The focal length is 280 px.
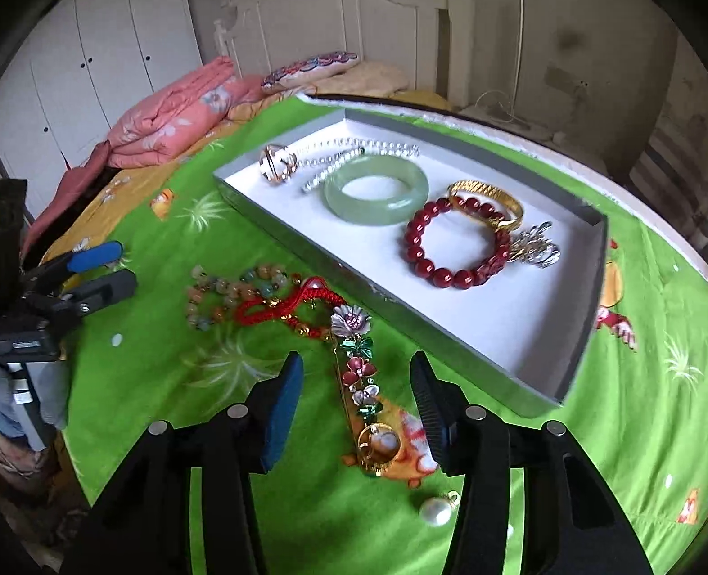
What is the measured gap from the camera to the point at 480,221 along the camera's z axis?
0.581 feet

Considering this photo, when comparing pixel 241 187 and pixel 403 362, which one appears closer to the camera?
pixel 403 362

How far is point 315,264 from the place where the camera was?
0.162m

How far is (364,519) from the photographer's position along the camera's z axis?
0.091 meters

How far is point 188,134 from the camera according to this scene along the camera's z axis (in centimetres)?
77.3

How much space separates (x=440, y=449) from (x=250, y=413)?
5.6 cm

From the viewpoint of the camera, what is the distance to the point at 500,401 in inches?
4.46

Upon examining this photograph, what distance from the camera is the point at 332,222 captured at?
19.6cm

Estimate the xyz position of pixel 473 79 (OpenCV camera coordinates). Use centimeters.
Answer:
(41.3, -72.8, 69.9)

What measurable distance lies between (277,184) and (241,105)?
923 millimetres

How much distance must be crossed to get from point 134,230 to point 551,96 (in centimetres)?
109.8

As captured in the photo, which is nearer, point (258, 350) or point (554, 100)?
point (258, 350)

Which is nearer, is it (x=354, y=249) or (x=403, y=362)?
(x=403, y=362)

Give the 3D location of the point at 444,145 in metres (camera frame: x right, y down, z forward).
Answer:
(0.083, -0.131, 0.223)

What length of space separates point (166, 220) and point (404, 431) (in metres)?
0.280

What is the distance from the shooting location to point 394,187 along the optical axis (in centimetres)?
21.2

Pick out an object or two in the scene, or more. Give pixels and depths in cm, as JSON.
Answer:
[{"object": "flower brooch", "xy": [360, 367], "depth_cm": 12.6}]

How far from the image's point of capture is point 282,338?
0.485 ft
